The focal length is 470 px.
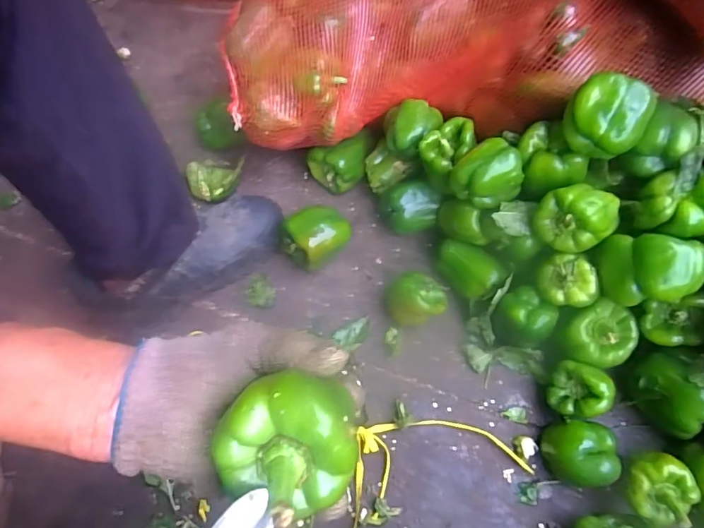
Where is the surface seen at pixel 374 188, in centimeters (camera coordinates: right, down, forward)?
(3.3, -10.9, 67.7)

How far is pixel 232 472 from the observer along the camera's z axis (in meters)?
0.229

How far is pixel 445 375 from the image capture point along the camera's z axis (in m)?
0.584

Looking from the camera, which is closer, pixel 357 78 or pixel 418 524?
pixel 418 524

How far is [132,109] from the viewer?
1.495 ft

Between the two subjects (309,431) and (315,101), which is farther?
(315,101)

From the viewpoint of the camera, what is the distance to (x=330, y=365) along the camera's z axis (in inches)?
9.65

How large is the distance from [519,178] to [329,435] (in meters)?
0.399

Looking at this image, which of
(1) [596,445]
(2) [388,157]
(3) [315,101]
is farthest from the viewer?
(2) [388,157]

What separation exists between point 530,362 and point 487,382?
0.192ft

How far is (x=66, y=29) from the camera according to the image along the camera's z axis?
0.362 m

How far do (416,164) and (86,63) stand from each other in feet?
1.341

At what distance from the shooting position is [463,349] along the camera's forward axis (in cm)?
58.6

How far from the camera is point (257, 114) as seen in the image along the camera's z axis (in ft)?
1.931

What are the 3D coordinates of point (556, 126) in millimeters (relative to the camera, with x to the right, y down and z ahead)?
(224, -151, 510)

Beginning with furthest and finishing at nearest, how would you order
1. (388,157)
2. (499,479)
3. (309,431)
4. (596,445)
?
1. (388,157)
2. (499,479)
3. (596,445)
4. (309,431)

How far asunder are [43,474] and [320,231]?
44.5cm

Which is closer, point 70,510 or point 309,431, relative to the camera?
point 309,431

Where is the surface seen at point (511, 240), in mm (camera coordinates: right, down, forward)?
(190, -28, 555)

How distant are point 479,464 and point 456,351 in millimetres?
134

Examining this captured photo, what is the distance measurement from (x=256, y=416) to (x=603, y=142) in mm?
417

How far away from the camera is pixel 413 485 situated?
1.748 ft

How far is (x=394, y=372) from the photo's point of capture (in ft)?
1.931
